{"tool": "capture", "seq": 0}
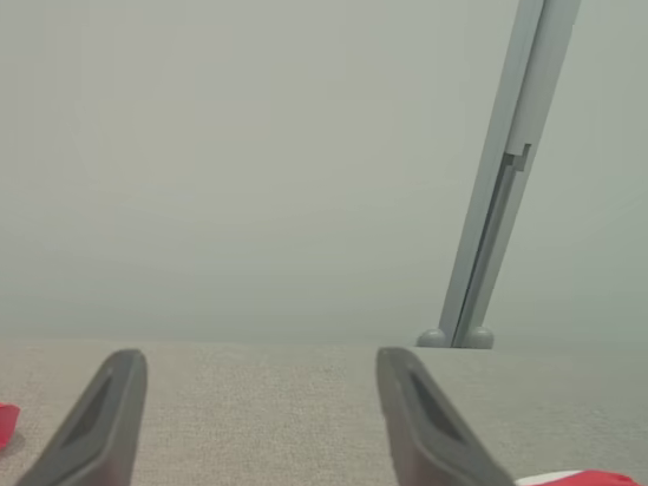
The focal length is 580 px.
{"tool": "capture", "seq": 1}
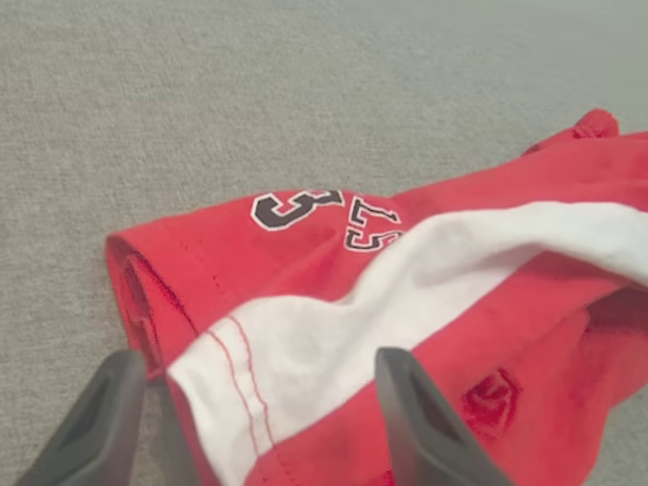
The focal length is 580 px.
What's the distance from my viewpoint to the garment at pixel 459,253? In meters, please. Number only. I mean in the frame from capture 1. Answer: 0.154
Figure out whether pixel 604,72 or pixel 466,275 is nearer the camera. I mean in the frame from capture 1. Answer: pixel 466,275
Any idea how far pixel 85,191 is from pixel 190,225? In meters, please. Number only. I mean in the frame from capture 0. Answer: 0.129
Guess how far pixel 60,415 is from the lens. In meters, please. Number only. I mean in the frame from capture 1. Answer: 0.133
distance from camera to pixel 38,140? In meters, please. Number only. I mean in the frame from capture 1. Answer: 0.183
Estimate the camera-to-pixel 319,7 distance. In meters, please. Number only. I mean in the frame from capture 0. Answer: 0.665
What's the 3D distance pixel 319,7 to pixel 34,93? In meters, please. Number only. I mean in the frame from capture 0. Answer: 0.322
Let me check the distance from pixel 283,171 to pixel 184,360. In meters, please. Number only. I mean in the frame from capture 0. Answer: 0.326
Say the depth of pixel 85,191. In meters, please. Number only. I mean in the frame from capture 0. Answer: 0.673
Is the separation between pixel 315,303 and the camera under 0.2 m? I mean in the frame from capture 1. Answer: yes
